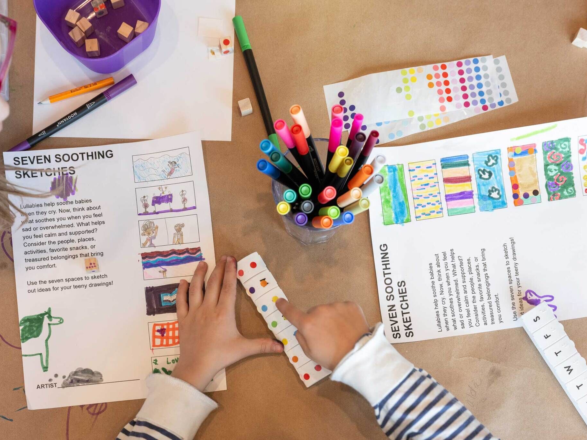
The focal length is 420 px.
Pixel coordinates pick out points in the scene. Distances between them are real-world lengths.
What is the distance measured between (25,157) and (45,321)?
0.24 meters

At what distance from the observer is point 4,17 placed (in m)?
0.55

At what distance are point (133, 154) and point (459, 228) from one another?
489 millimetres

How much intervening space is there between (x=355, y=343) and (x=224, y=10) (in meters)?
0.52

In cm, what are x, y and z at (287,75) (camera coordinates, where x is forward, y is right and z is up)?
(64, -1, 22)

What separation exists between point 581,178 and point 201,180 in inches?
22.2

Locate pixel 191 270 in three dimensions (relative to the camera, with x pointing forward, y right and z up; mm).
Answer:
(611, -146, -73)

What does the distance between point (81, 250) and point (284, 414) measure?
1.21ft

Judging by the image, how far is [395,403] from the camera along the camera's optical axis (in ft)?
1.70

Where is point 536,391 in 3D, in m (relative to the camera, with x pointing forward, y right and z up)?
(0.60, 0.35, -0.24)

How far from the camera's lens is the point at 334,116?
498 mm

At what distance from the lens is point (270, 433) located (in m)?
0.58

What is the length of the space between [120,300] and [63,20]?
16.5 inches

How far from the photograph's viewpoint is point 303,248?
2.02ft

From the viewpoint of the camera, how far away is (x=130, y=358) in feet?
1.95

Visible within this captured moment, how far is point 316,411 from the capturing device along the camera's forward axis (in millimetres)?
586

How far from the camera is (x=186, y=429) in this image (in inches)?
21.7

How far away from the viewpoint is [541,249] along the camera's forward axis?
0.62 metres
